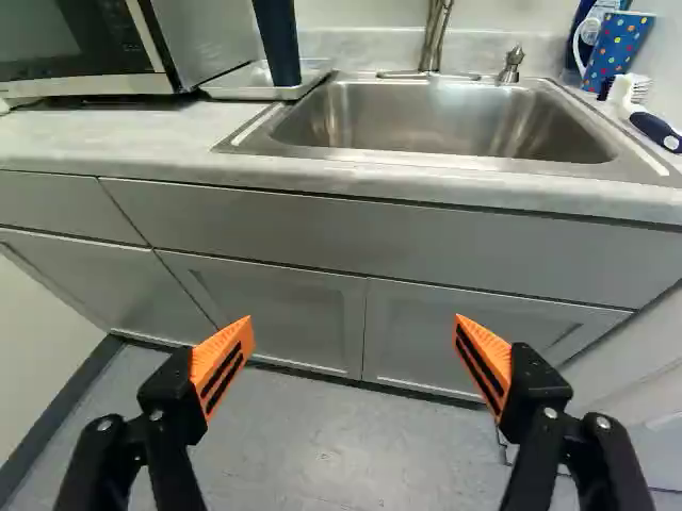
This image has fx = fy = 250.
How far does the shallow white tray near (229, 84) lie from the point of view of this shot? Roughly is fine. Spell it out. -> fifty-three centimetres
The blue polka-dot cup near (618, 44) is how far from the camera? Roughly is fine. Spell it out. -> forty-seven centimetres
Work out how far the stainless-steel sink near (448, 112) is from the curved metal faucet near (436, 36). Roughly is fine. Spell it out. -> sixteen centimetres
How far is the silver-and-black microwave near (208, 44) from where the picture was taken? Roughly is fine. Spell it out. -> fifty-two centimetres
depth of the curved metal faucet near (436, 36)
Roughly is fine. Spell it out. -> fifty-seven centimetres
Please identify which of the spot at (299, 16) and the light countertop near (108, 144) is nearest the camera. -> the light countertop near (108, 144)
Could you estimate how far the spot at (515, 485) is from the camera? Roughly is fine. Spell it out. -> eight centimetres
